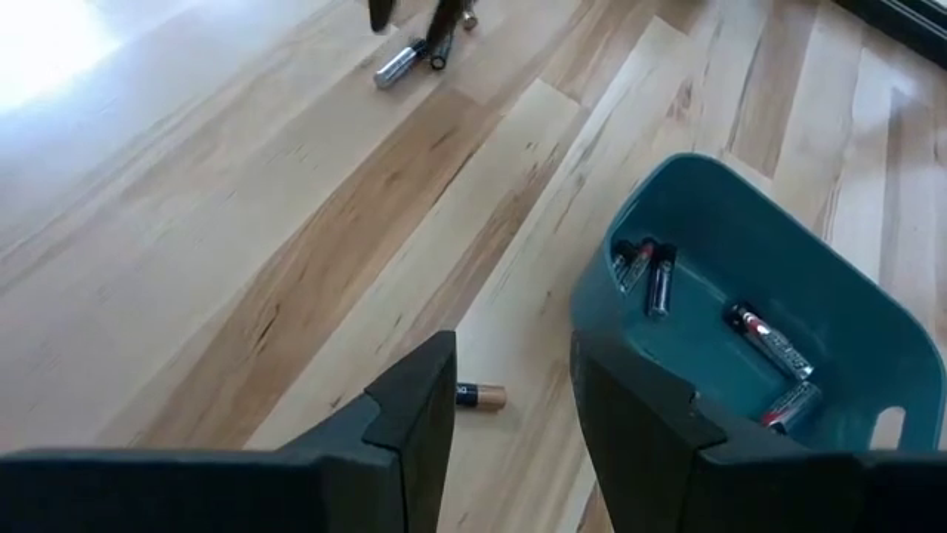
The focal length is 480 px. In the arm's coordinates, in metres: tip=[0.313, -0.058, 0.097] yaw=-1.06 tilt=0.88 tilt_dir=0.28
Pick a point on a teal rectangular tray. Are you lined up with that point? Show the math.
Teal rectangular tray: pixel (829, 282)
Spot straight below the gripper: (433, 436)
Gap right in the picture ≈ 0.185 m
Gap up in the picture ≈ 0.072 m
Picture right, in the arm's axes = (cos(yaw), sin(yaw)) = (cos(-1.06), sin(-1.06)) = (0.489, -0.872)
Picture up, in the arm's axes = (-sin(yaw), cos(yaw)) = (0.872, 0.489)
Move = gap right × picture right + gap up × picture up = 0.185 × (0.489, -0.872) + 0.072 × (0.872, 0.489) = (0.153, -0.126) m
Goal = tip + move = (0.313, -0.058) + (0.153, -0.126) = (0.466, -0.184) m
Distance to move = √(0.153² + (-0.126)²) = 0.198 m
Lined up (within 0.02 m)? 0.198 ≥ 0.02, so no
